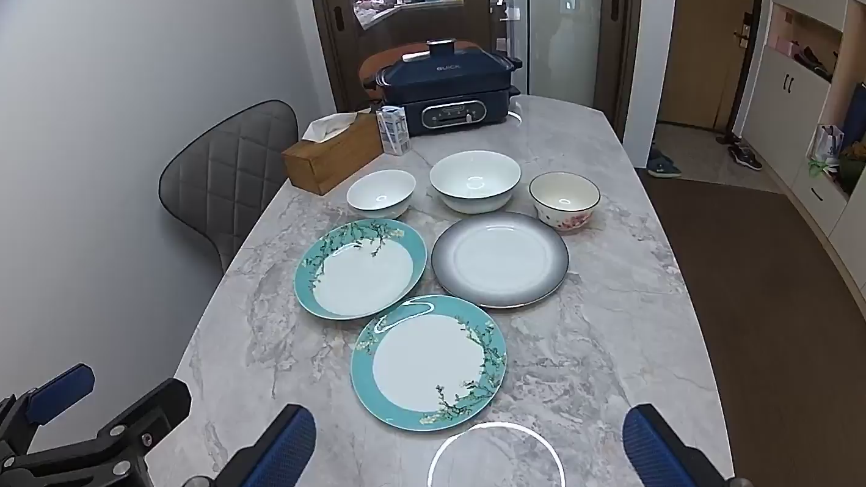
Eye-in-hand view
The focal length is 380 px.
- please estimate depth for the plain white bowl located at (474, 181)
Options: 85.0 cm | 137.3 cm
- 85.0 cm
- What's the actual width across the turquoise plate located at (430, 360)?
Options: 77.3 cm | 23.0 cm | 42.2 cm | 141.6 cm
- 23.0 cm
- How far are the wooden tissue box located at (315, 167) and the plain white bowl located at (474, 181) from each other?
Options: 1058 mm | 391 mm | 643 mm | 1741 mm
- 391 mm
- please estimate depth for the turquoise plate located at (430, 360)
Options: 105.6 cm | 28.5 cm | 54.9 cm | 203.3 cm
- 54.9 cm
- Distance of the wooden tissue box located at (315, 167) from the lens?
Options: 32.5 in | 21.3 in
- 32.5 in
